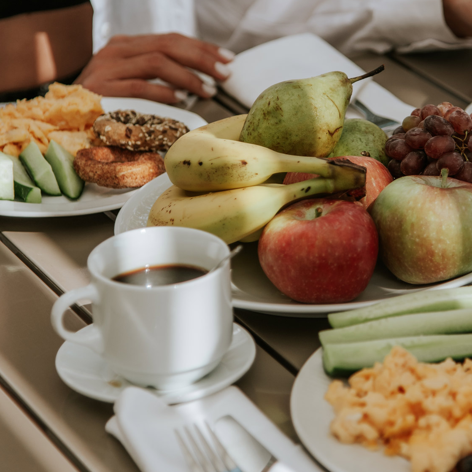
Give the depth of the fruit platter at [344, 199] relative to the camera. Measure in cm. Roughly is fine. Just the number.

71

From the viewpoint of this shot, is pixel [51, 165] under 43 centimeters away?

no

Compared with the banana bunch at [238, 182], is the scrambled egg at [444, 407] closer to the camera?

yes

Tell me how far into the scene the yellow banana at [241, 205] sits, measured from the camera. Measure in cm. Roughly is fine. Just the number.

69

How much distance separates the camera from the white plate at [378, 286]? Measure in cm. Roughly is fine. Just the number.

71

Which is at less depth: pixel [61, 253] or the cucumber slice at [438, 302]?

cucumber slice at [438, 302]

how far away is pixel [224, 166] from the camera in this shot
Measure in cm. Roughly is fine. Just the number.

70

In this picture, how far from the camera is pixel [24, 189]? Measure in cm. Roughly is fine. Just the number.

82

